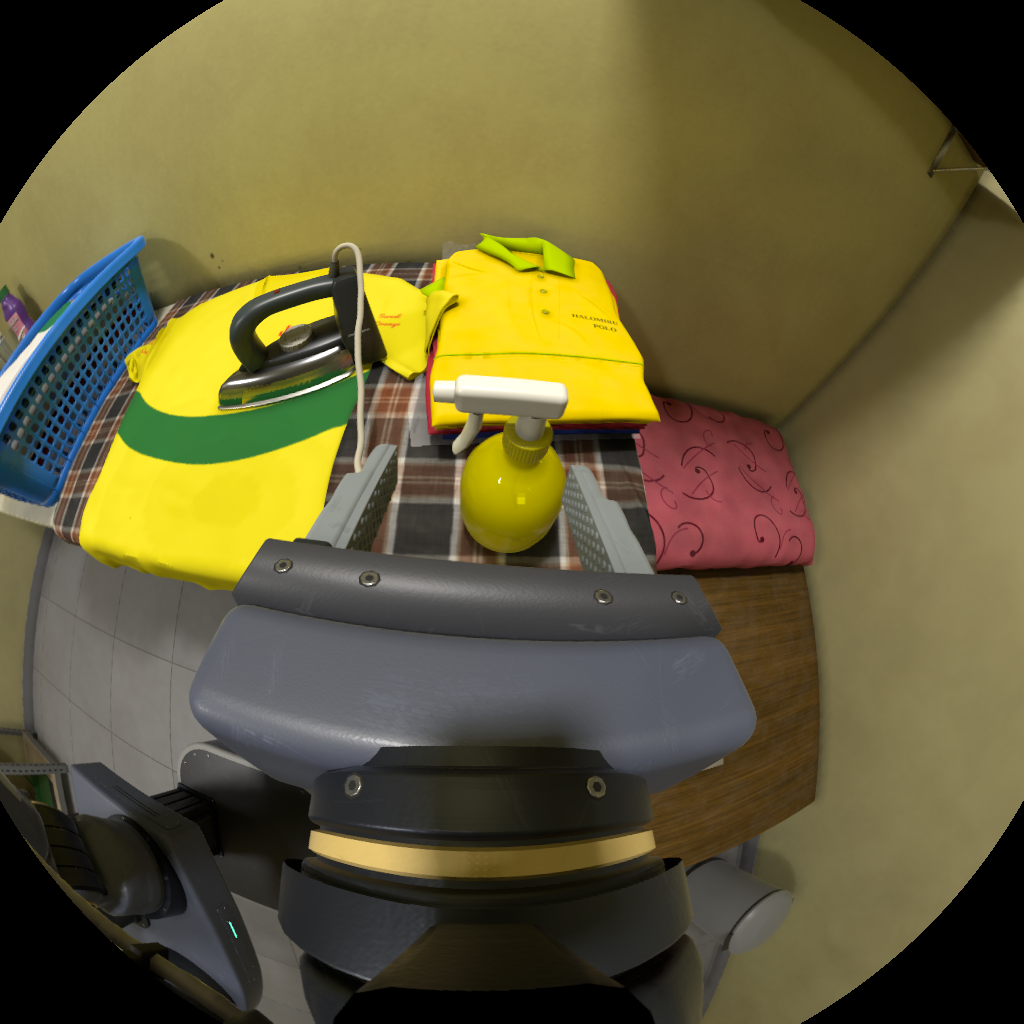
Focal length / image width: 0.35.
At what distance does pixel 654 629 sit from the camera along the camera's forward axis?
6.9cm

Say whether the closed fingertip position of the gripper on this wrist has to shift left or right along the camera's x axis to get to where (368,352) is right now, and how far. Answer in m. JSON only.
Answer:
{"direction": "left", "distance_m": 0.160}

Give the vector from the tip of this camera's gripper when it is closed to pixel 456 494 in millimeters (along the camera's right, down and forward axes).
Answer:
(-41, 1, 180)

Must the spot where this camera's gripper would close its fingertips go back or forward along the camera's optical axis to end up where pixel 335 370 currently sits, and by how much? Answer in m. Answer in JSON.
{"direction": "forward", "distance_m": 0.204}

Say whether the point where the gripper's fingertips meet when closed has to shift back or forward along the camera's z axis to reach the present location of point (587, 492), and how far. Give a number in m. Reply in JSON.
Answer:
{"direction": "back", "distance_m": 0.021}

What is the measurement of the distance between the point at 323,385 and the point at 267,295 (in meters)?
0.135

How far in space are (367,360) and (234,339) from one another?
169mm

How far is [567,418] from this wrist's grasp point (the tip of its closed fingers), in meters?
0.199

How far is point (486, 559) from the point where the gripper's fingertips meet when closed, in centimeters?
16.9

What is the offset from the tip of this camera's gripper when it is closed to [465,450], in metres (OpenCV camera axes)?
(-0.035, -0.046, 0.203)

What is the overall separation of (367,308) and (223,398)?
0.221 meters

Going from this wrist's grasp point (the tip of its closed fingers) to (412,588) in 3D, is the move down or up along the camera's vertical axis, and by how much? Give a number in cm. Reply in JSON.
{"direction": "down", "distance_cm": 3.4}

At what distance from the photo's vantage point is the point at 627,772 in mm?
44

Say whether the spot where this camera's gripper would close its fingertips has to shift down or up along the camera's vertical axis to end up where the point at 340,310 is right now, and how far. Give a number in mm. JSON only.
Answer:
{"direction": "up", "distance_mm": 207}

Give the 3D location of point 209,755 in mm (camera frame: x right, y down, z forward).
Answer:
(-717, 577, 472)

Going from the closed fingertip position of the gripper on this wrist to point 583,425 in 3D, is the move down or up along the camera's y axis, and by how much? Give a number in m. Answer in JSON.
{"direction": "up", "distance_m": 0.074}

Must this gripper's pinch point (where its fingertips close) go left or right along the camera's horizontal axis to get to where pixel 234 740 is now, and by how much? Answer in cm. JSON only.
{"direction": "left", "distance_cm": 3.3}

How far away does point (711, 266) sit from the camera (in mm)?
513

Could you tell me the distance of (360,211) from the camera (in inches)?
16.86

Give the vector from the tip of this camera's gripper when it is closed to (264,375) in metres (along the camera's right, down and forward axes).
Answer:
(-0.282, -0.145, 0.166)
